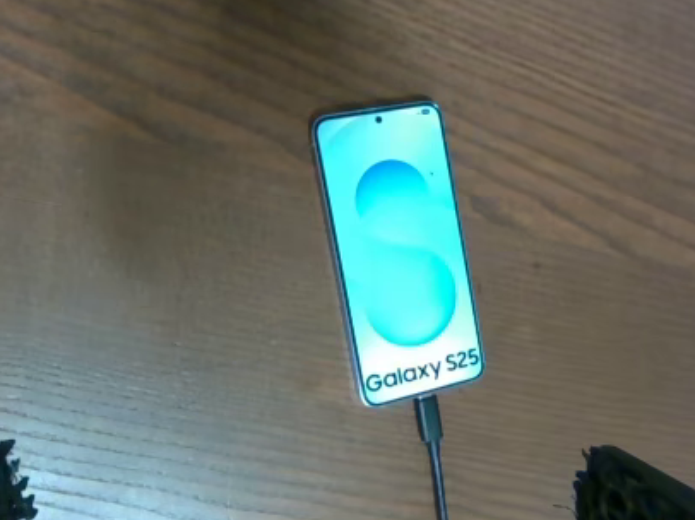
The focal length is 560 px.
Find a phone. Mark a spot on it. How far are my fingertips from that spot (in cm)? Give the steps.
Where the fingertips would meet: at (279, 483), depth ≈ 9.5 cm
Phone: at (380, 146), depth ≈ 27.4 cm
Ahead = object depth − fingertip depth = 27.4 − 9.5 = 17.9 cm
Right of the fingertips ≈ 4.8 cm
Down from the fingertips ≈ -10.3 cm
Straight-line distance = √(ahead² + right² + down²) = √(17.9² + 4.8² + (-10.3)²) = 21.2 cm
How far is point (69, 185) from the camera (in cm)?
24.6
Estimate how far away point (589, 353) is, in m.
0.32
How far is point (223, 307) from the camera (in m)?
0.27
